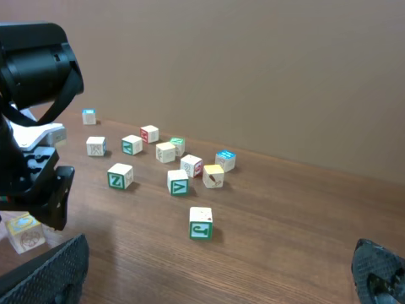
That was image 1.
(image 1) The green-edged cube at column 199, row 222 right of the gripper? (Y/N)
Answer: N
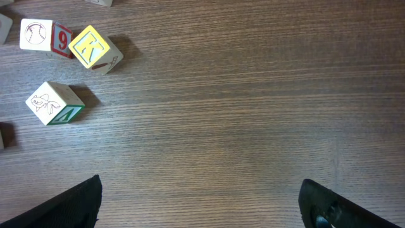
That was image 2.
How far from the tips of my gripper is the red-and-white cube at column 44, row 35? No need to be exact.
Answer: I estimate 205 millimeters.
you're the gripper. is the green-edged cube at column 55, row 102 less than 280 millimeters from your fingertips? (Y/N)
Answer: Y
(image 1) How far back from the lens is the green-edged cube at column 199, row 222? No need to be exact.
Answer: Roughly 351 millimeters.
